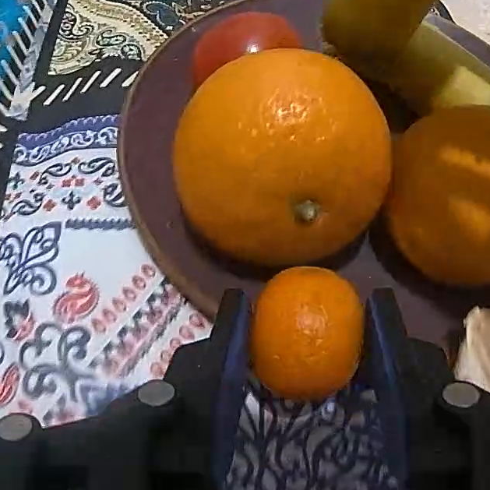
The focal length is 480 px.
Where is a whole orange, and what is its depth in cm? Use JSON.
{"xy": [283, 155], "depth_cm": 12.5}
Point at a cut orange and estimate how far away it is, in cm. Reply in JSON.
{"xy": [474, 194], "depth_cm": 14.2}
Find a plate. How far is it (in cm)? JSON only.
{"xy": [154, 178], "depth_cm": 16.4}
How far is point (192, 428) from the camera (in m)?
0.072
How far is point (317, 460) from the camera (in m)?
0.130
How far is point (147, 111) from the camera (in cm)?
18.0
